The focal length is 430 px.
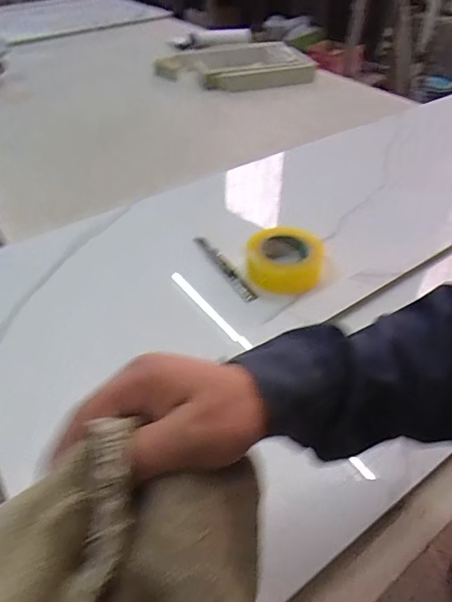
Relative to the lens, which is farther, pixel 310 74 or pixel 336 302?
pixel 310 74

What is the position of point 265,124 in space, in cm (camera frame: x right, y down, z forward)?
(12.5, -55.6, 137.7)

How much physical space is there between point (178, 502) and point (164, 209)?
69.0 cm

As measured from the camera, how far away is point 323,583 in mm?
399

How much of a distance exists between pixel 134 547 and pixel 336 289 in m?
0.520

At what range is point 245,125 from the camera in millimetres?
1392

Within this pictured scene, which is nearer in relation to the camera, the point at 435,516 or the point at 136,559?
the point at 136,559

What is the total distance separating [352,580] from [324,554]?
0.032 metres

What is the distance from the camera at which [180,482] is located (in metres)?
0.232

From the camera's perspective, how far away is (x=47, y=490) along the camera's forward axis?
0.213m

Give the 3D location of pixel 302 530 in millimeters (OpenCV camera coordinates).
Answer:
(78, 233, 433)

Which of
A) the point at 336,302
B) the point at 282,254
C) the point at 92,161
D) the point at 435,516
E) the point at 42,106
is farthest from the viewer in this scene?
the point at 42,106

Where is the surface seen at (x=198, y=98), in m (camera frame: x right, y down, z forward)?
(-0.084, -0.631, 1.371)

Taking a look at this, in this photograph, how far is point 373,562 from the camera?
1.370ft

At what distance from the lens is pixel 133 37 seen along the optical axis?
1602mm

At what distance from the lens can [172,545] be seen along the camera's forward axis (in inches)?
8.64

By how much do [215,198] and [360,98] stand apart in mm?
847

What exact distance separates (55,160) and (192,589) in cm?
95.7

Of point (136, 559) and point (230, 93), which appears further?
point (230, 93)

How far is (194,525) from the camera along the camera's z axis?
22.7 centimetres

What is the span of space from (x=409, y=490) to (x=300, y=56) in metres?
1.455

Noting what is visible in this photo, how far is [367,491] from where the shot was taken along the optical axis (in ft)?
1.487

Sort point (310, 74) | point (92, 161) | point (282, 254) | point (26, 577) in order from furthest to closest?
point (310, 74) → point (92, 161) → point (282, 254) → point (26, 577)
